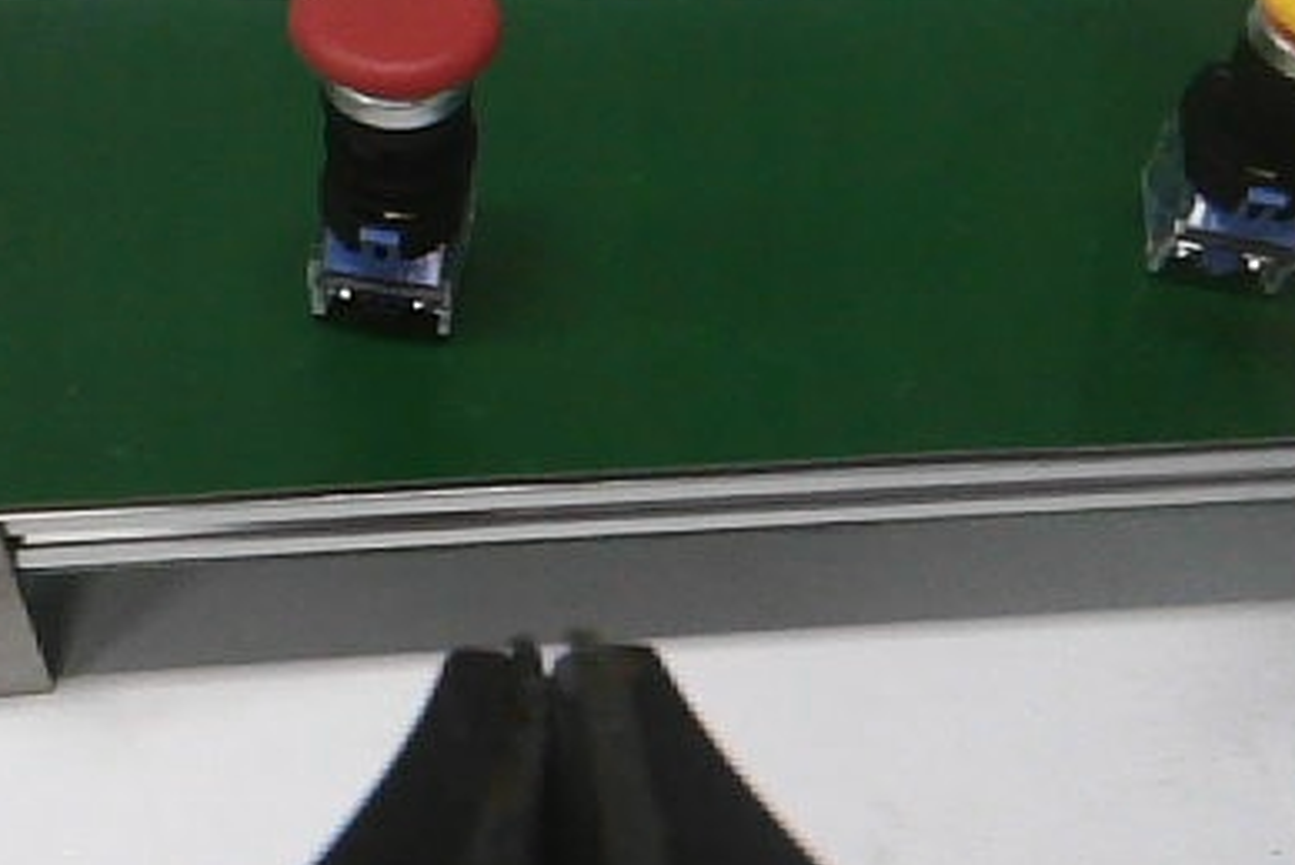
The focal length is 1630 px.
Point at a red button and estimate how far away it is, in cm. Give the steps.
Location: (392, 21)
Edge pixels: (292, 23), (498, 23)
Apparent span = 498 − 292 = 206 px
Actual span ≈ 3.7 cm
Distance = focal length × actual span ÷ apparent span = 1630 × 3.7 ÷ 206 = 29.3 cm
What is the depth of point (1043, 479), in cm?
33.9
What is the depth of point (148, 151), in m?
0.370
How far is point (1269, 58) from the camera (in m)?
0.326
